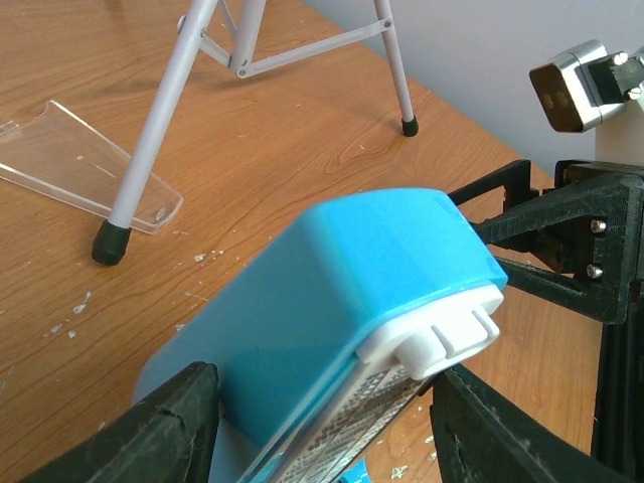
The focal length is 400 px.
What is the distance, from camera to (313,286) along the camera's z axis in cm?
7.1

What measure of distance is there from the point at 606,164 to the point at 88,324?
304mm

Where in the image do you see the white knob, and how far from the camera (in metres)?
[456,337], 0.067 metres

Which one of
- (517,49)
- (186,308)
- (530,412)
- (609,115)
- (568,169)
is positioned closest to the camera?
(609,115)

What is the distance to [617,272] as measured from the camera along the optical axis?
6.64 inches

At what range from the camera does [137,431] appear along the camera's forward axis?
0.061 meters

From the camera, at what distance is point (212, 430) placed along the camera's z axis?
0.304 ft

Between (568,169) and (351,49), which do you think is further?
(351,49)

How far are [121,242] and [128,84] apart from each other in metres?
0.205

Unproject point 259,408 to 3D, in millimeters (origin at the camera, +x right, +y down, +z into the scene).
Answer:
(-13, 36, 85)

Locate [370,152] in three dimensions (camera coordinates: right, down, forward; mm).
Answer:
(59, -102, 447)

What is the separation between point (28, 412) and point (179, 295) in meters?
0.099

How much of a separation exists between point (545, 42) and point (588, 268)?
0.495 m

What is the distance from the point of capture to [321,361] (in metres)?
0.070

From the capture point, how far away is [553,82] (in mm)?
209

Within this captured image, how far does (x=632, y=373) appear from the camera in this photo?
1.204 ft

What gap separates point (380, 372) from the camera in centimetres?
7.3

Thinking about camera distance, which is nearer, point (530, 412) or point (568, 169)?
point (568, 169)
